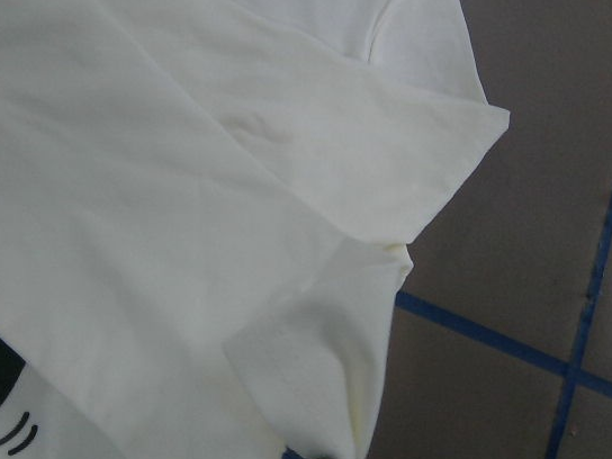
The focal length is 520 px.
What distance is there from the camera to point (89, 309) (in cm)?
24.1

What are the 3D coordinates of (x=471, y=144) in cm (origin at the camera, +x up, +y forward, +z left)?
(5.1, 31.2, -10.0)

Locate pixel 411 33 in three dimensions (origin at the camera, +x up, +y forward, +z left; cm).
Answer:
(12.4, 32.8, -6.7)

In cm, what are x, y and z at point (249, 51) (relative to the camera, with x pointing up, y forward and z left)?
(9.8, 28.5, 3.1)

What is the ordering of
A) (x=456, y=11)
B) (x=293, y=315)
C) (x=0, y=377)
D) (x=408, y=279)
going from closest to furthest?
(x=293, y=315) → (x=0, y=377) → (x=408, y=279) → (x=456, y=11)

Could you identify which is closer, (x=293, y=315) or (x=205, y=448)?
(x=293, y=315)

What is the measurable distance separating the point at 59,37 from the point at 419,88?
0.648 feet

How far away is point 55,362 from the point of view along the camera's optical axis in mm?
235

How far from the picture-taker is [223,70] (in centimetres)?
27.7

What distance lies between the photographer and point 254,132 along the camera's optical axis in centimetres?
27.8

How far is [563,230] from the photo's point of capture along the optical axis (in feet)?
1.165

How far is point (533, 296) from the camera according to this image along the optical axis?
1.119ft

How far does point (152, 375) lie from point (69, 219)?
3.21 inches

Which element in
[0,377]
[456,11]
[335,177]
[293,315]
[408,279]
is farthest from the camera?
[456,11]

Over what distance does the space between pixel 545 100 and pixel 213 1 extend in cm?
23.3

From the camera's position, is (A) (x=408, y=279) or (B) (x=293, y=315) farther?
(A) (x=408, y=279)

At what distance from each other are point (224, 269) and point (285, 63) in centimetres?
11.9

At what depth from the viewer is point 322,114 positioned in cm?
29.2

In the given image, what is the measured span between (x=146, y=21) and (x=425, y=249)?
200mm

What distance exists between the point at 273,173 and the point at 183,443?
0.139 meters

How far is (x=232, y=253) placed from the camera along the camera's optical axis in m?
0.263

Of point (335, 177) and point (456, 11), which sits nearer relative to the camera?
point (335, 177)

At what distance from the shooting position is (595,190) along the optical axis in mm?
369
